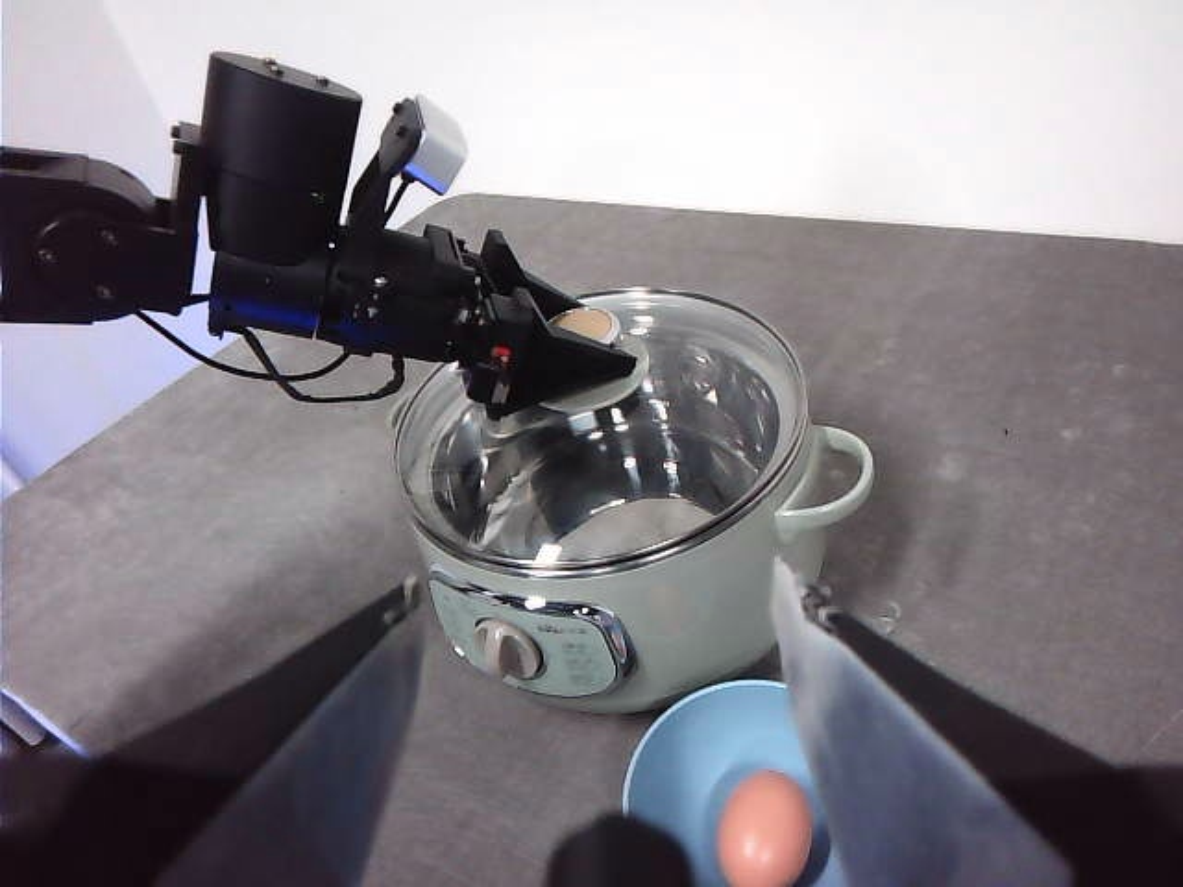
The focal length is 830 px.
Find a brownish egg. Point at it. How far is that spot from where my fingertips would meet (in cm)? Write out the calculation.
Where the fingertips would meet: at (605, 601), depth ≈ 13.4 cm
Brownish egg: at (762, 825), depth ≈ 37.6 cm
Forward = object depth - fingertip depth = 37.6 - 13.4 = 24.2 cm
Right of the fingertips ≈ 7.0 cm
Down from the fingertips ≈ 14.7 cm
Straight-line distance = sqrt(forward^2 + right^2 + down^2) = sqrt(24.2^2 + 7.0^2 + 14.7^2) = 29.2 cm
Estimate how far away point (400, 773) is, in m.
0.478
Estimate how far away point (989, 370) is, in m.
0.628
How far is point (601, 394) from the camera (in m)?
0.430
